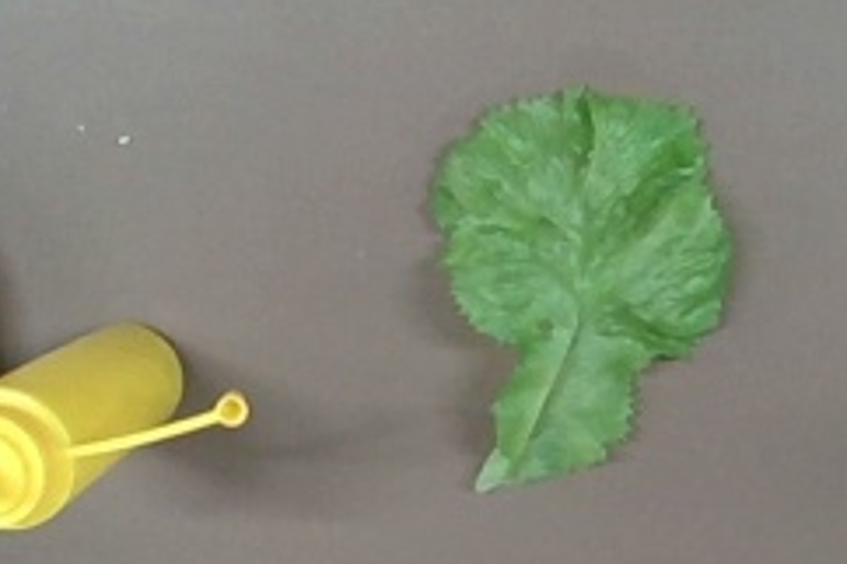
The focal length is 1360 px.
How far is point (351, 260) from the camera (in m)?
0.559
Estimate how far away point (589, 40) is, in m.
0.538
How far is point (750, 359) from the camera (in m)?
0.558
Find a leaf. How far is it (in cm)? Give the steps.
Pixel: (575, 211)
Edges: (559, 95), (617, 444)
Apparent size = √((617 − 559)² + (444 − 95)²) = 354 px
Real size ≈ 14.3 cm
Depth = focal length × real size ÷ apparent size = 1360 × 14.3 ÷ 354 = 54.9 cm
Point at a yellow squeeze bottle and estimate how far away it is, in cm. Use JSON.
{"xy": [40, 436], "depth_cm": 43.0}
